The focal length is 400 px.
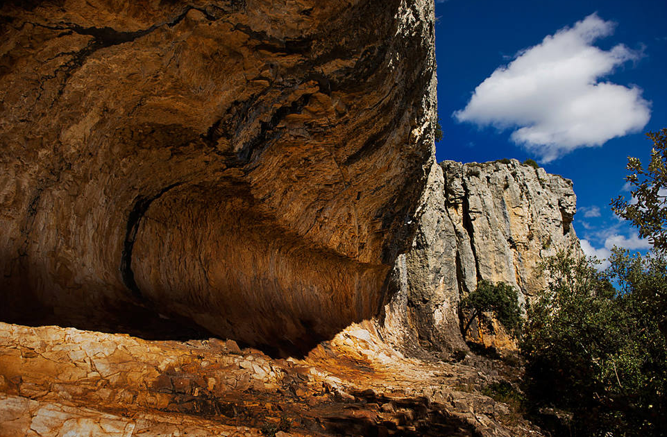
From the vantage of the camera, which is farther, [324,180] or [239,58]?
[324,180]

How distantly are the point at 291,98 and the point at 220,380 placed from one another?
5.01 metres

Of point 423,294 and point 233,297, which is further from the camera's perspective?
point 423,294

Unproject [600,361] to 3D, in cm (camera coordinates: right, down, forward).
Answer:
(682, 366, 1020)

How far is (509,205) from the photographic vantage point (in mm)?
32509

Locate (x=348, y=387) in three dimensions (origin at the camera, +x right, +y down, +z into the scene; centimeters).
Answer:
(32, 374, 872)

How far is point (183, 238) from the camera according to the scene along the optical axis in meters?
8.85

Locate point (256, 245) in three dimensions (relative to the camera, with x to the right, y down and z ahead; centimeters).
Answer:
(-208, 72, 1061)

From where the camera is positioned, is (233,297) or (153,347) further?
(233,297)

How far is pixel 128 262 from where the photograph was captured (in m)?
7.63

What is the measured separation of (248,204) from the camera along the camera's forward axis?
9.17 metres

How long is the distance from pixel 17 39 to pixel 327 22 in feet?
13.5

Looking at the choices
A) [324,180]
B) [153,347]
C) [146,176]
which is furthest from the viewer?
[324,180]

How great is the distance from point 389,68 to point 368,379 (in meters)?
7.66

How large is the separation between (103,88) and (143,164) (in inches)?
70.4

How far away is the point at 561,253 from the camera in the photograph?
52.0 ft

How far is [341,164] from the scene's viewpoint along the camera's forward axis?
933 cm

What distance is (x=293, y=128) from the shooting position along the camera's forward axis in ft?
25.8

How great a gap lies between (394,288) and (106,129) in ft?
49.2

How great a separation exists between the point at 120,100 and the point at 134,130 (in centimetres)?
70

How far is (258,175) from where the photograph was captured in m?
8.36

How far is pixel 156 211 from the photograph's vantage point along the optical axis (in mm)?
8153

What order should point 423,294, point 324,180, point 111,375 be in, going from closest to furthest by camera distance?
point 111,375 → point 324,180 → point 423,294
